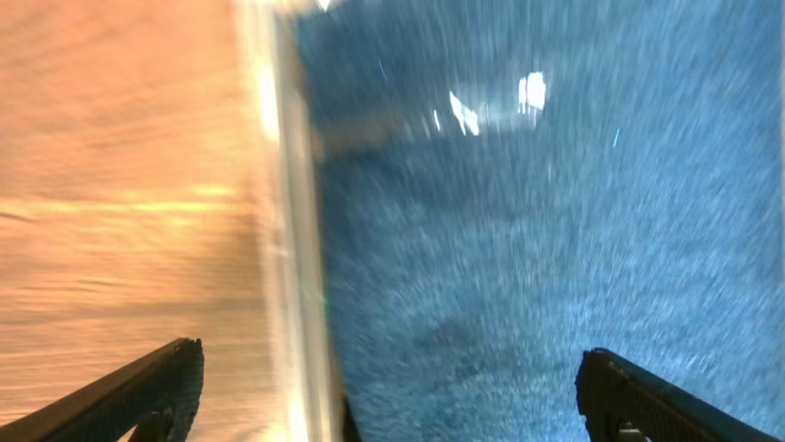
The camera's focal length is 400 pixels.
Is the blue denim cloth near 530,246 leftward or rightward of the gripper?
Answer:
right
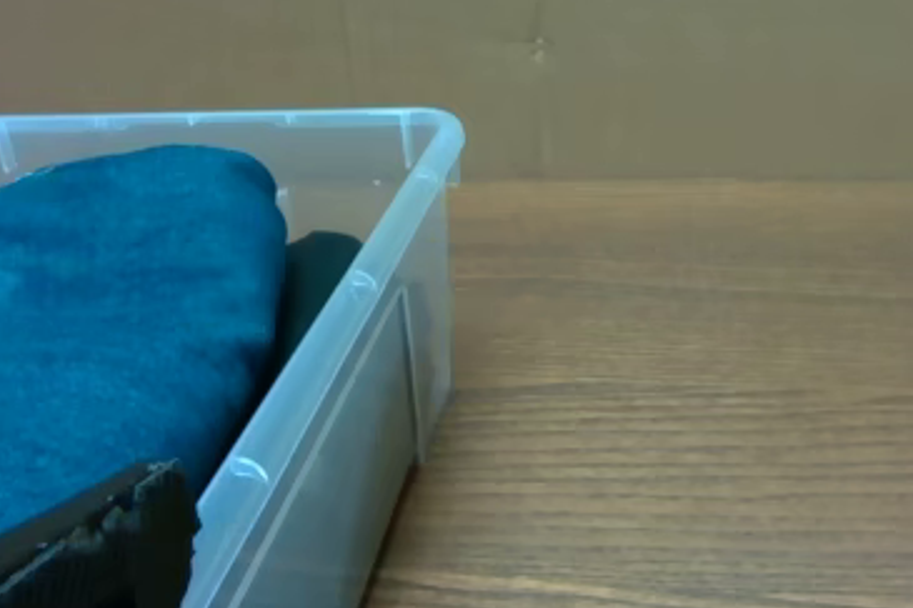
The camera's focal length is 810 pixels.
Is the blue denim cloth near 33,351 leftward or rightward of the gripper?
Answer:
left
